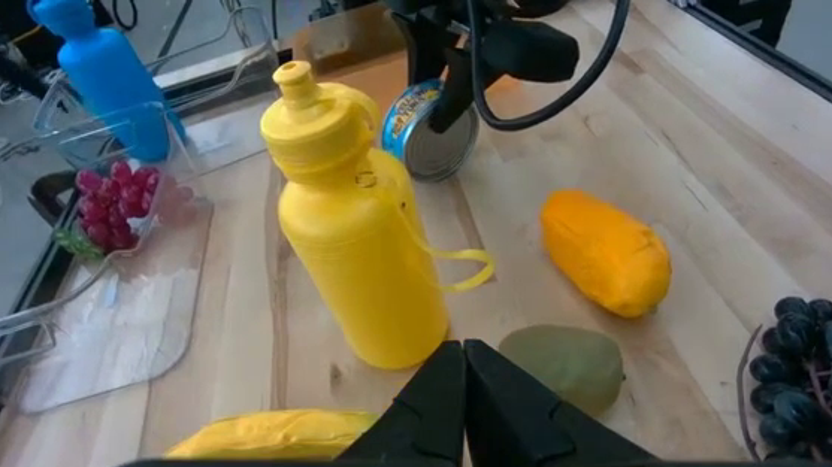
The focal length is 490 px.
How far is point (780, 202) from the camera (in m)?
0.35
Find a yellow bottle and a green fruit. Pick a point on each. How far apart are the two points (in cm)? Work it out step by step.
Yellow bottle: at (350, 223), depth ≈ 23.2 cm
Green fruit: at (566, 355), depth ≈ 25.9 cm
Difference in the image plane ≈ 13.1 cm
Depth difference = 25.9 − 23.2 = 2.7 cm
Straight-line distance = √(difference in the image plane² + depth difference²) = √(13.1² + 2.7²) = 13.4 cm
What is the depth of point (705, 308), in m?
0.31
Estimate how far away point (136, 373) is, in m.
0.38
